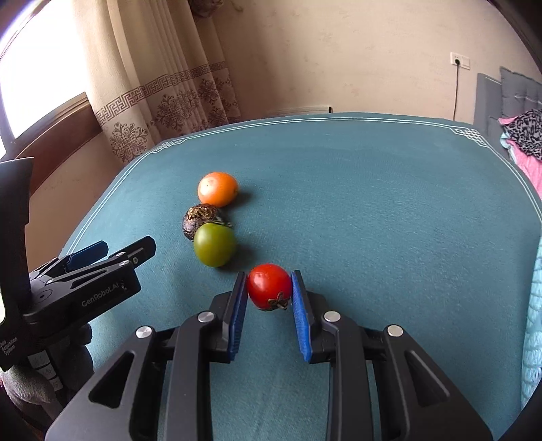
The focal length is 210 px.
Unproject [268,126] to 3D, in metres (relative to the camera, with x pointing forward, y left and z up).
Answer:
(0.350, 0.002, 0.178)

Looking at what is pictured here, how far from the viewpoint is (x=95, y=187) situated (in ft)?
1.507

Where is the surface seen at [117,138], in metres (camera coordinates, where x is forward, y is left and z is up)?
(0.457, 0.450, 0.253)

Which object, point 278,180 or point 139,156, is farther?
point 139,156

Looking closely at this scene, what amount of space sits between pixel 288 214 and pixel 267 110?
1267mm

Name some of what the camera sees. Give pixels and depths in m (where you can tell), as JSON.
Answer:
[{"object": "dark wrinkled passion fruit", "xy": [198, 221]}, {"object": "teal table mat", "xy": [373, 204], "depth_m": 0.175}, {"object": "orange", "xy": [217, 188], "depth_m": 0.193}, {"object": "red tomato", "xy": [268, 286], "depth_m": 0.109}, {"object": "green tomato", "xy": [214, 245], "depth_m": 0.149}]

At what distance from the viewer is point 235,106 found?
1.176 metres

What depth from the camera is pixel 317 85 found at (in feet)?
3.371

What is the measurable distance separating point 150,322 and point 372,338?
0.529 ft

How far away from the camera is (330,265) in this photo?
14.5 centimetres

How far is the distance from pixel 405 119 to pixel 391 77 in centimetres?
99.8

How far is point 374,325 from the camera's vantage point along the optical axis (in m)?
0.108

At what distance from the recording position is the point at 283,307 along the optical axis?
11.0 cm

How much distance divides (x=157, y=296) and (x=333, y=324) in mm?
151

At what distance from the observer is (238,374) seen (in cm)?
10.5

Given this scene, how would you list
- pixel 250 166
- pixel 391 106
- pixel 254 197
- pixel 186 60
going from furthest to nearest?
pixel 391 106 → pixel 186 60 → pixel 250 166 → pixel 254 197

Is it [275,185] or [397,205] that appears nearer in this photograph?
[397,205]

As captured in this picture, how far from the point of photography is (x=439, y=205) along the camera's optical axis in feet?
0.498
